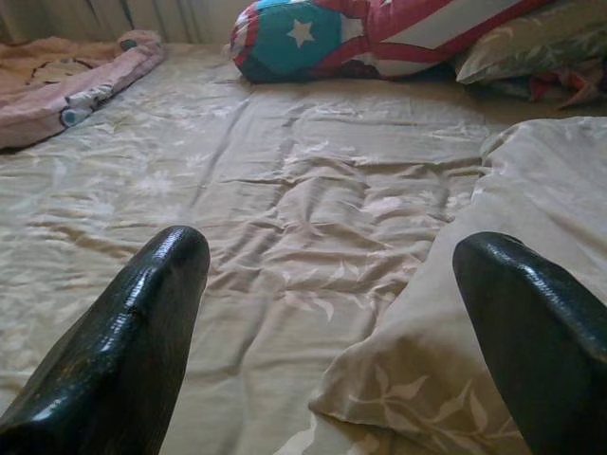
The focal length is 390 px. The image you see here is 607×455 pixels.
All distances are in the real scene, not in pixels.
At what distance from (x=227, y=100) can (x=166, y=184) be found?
382 mm

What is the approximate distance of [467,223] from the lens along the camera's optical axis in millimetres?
434

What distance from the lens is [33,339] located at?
419 mm

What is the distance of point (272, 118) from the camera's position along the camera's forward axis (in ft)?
2.870

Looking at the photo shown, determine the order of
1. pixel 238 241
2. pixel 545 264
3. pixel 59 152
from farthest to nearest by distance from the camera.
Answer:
pixel 59 152
pixel 238 241
pixel 545 264

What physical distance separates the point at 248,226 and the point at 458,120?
0.550 m

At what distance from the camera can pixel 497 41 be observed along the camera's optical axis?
2.645 feet

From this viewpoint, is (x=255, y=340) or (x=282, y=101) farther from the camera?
(x=282, y=101)

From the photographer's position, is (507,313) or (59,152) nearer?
(507,313)

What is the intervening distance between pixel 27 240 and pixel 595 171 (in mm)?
797

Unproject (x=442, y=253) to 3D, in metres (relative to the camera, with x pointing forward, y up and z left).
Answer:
(0.397, -0.026, -0.145)

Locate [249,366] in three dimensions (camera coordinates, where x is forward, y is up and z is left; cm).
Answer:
(38.9, -14.2, 5.6)

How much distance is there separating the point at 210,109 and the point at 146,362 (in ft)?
3.090

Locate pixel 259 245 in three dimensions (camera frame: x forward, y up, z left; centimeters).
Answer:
(54.0, -2.3, 6.4)

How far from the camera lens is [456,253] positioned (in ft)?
0.334

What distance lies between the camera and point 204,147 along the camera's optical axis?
2.567 ft

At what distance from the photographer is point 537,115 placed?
842mm

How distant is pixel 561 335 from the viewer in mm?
62

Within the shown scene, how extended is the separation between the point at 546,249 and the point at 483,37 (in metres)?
0.665

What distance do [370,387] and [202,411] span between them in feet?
0.522

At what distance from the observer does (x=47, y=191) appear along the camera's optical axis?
66.6 centimetres

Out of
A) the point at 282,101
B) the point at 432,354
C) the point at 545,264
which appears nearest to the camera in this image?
the point at 545,264

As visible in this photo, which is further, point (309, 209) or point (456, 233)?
point (309, 209)
